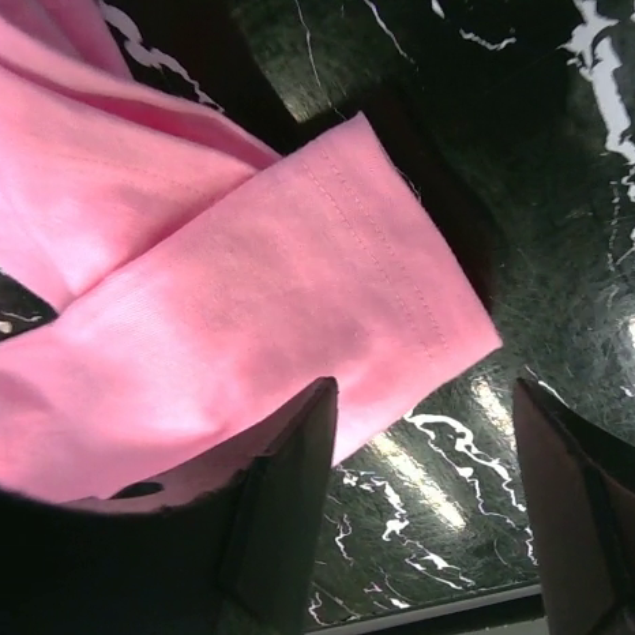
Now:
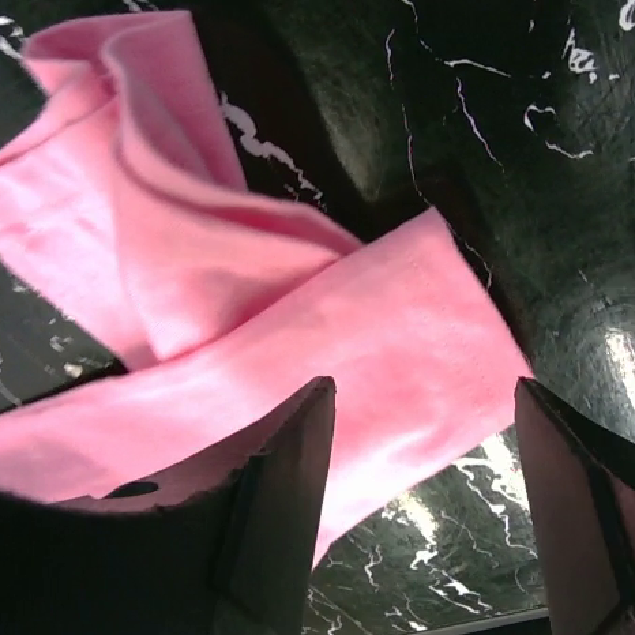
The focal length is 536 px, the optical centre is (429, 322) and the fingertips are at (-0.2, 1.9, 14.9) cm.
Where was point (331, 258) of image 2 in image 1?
[247, 172]
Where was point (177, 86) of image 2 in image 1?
out of view
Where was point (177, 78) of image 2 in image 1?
out of view
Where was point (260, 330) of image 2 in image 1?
[171, 253]
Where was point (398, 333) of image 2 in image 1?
[330, 260]
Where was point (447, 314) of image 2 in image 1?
[384, 238]
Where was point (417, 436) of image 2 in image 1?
[359, 382]
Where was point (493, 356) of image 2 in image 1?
[441, 290]
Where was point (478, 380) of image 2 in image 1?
[425, 318]
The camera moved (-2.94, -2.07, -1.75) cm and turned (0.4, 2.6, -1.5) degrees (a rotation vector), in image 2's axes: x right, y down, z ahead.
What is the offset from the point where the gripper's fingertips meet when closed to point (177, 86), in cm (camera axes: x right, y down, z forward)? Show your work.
Match in image 1: out of view, so can't triangulate
Estimated depth ≈ 13.7 cm
Right of the camera = (x - centre x) × depth / focal length = (177 - 429) × 13.7 / 536 = -6.4 cm
Down from the camera = (y - centre y) × depth / focal length = (86 - 322) × 13.7 / 536 = -6.0 cm
From the fingertips = (right, down, depth) - fingertips = (-6.4, -6.0, 13.7) - (-0.2, 1.9, 14.9) = (-6.2, -7.9, -1.2) cm
Between the fingers? no
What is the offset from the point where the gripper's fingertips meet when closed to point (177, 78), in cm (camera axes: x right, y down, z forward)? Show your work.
Match in image 1: out of view, so can't triangulate
Estimated depth ≈ 13.7 cm
Right of the camera = (x - centre x) × depth / focal length = (177 - 429) × 13.7 / 536 = -6.4 cm
Down from the camera = (y - centre y) × depth / focal length = (78 - 322) × 13.7 / 536 = -6.2 cm
From the fingertips = (right, down, depth) - fingertips = (-6.4, -6.2, 13.7) - (-0.2, 1.9, 14.9) = (-6.2, -8.1, -1.2) cm
Between the fingers? no
